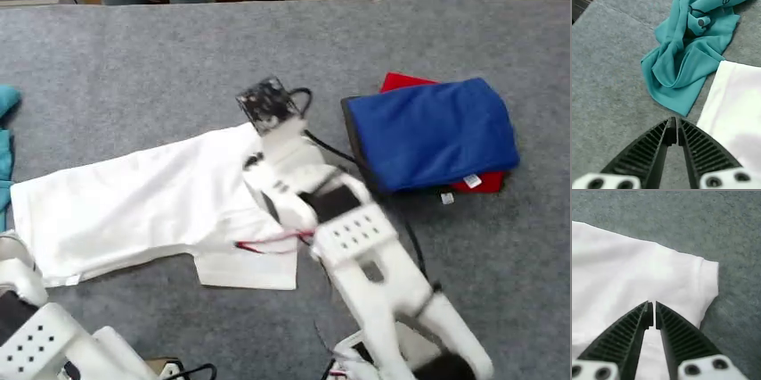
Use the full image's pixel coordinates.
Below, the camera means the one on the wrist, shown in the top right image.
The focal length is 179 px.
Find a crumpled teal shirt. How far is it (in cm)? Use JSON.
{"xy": [688, 58], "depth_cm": 24.5}
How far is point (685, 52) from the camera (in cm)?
26.1
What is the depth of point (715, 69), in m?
0.251
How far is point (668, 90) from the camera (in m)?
0.258
